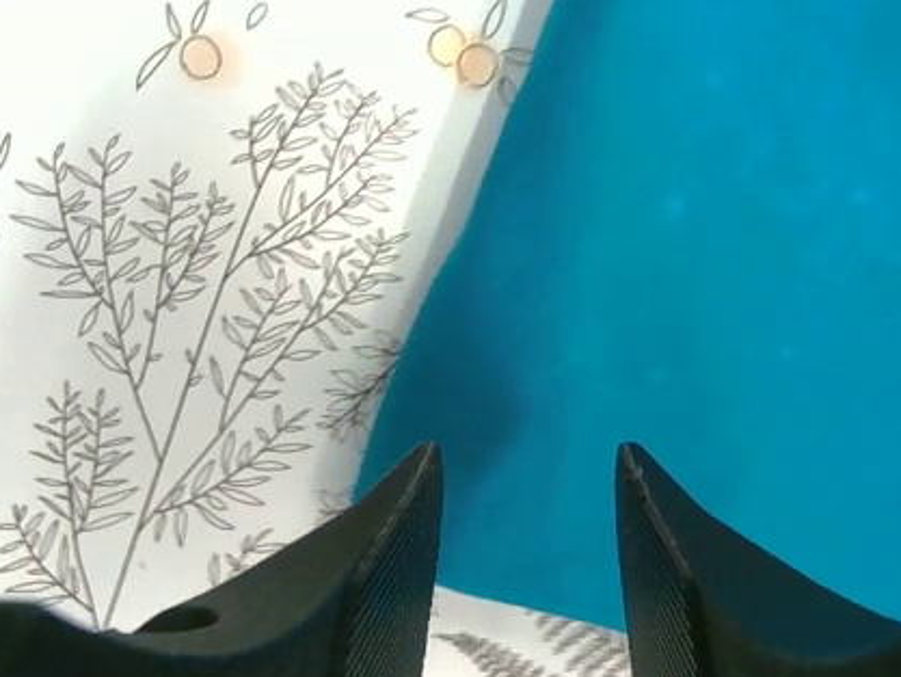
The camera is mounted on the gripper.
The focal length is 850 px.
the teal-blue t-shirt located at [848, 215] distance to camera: 0.202 m
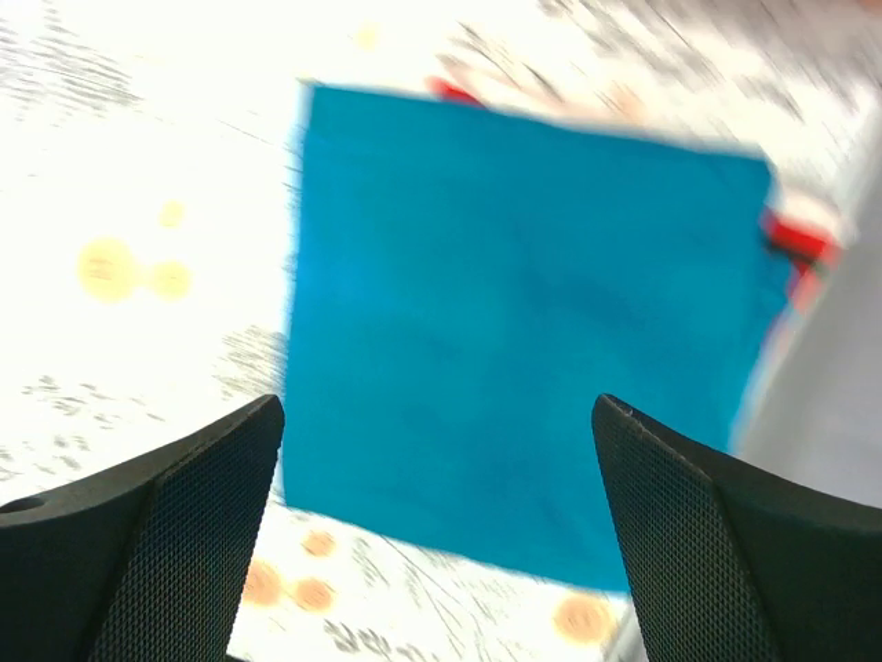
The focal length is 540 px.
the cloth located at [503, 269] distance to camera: 0.269 m
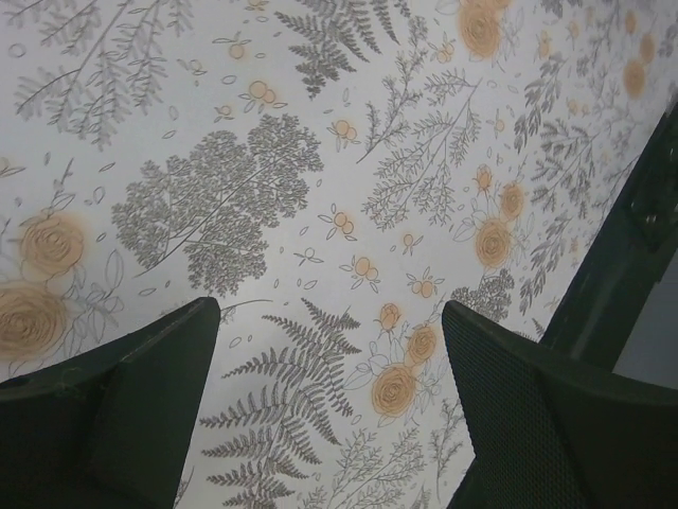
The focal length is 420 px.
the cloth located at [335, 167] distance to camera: 0.276 m
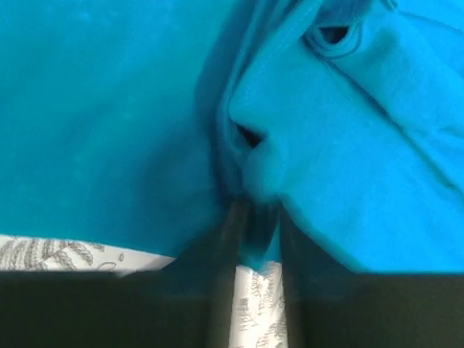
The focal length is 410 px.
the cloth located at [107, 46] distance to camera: 0.140 m
